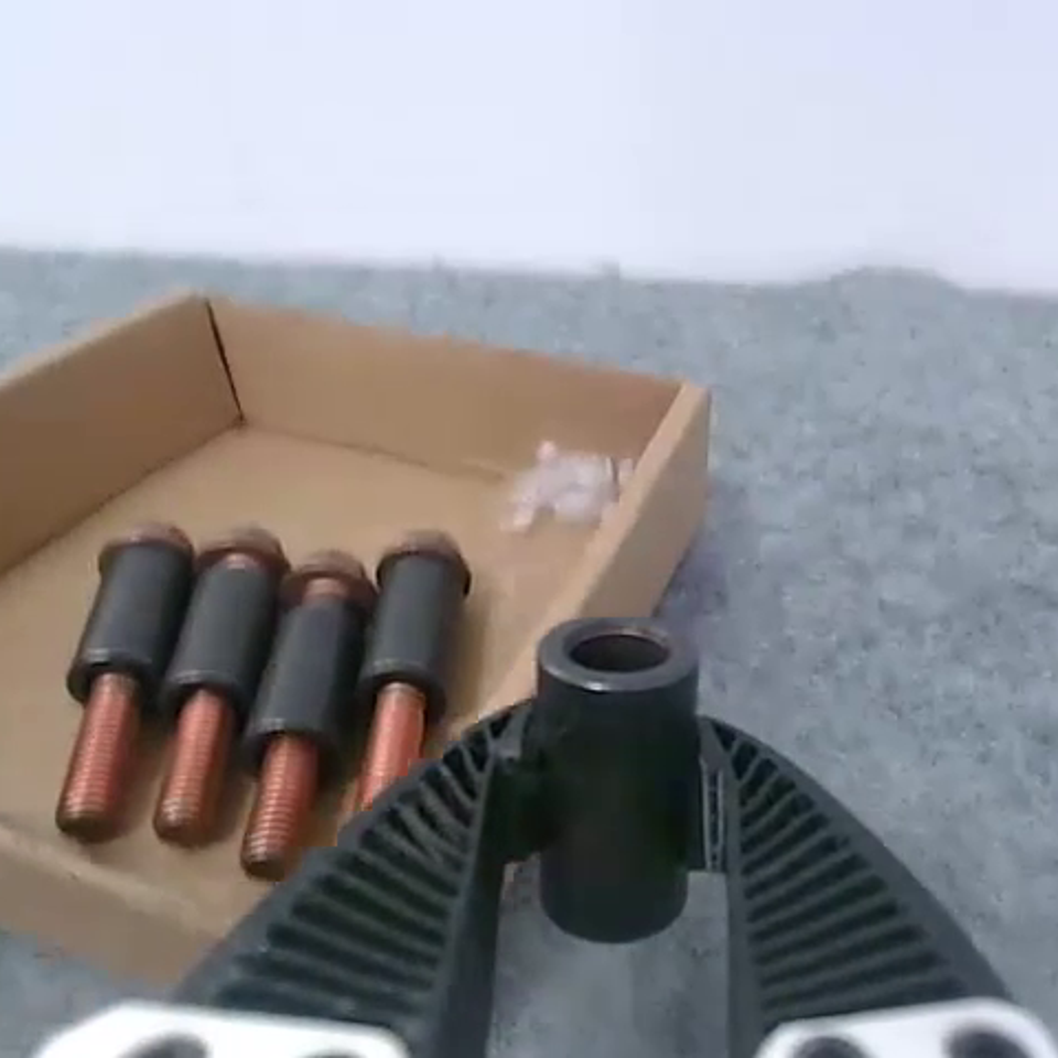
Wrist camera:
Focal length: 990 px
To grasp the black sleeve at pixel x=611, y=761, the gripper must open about 1.8 centimeters.
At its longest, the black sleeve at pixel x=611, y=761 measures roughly 3.7 centimeters.
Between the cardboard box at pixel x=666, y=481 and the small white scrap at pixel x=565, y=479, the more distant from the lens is the small white scrap.
